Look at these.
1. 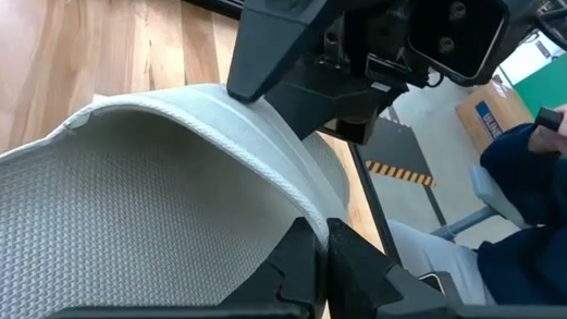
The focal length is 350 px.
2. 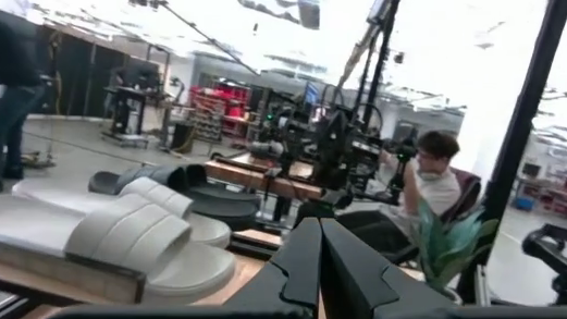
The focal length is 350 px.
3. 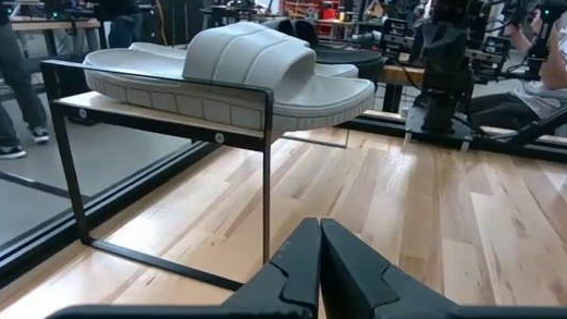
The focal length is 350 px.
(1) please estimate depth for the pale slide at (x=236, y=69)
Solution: About 249 millimetres
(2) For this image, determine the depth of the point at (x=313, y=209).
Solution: About 441 millimetres
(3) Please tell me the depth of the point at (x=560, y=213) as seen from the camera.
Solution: About 457 millimetres
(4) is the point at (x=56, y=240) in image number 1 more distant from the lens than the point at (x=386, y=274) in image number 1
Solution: Yes
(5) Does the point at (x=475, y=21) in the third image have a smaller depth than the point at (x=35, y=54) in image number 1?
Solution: No
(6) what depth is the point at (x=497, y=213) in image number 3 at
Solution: About 453 millimetres
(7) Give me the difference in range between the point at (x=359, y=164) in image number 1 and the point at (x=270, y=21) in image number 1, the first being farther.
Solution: About 368 millimetres
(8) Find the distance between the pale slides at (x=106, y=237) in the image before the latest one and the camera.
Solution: About 295 millimetres
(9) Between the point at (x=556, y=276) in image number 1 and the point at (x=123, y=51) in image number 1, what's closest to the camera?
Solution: The point at (x=123, y=51) in image number 1
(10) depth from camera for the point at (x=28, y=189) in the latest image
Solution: About 2181 millimetres
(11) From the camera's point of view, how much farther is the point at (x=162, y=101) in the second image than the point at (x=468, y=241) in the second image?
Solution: About 4492 millimetres
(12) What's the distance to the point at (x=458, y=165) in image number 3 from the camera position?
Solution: About 603 millimetres
